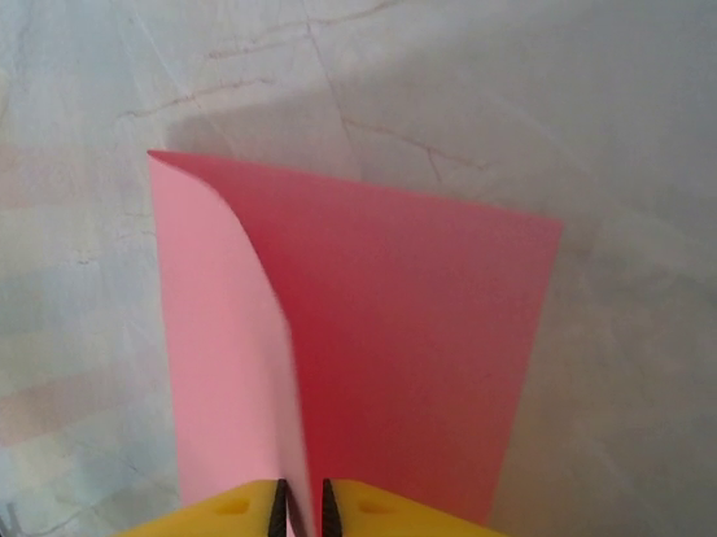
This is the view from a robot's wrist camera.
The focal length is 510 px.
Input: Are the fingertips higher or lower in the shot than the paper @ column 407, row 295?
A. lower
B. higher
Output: A
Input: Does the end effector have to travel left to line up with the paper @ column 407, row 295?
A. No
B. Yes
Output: A
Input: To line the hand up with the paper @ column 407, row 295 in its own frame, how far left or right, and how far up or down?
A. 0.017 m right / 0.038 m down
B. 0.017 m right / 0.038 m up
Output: B
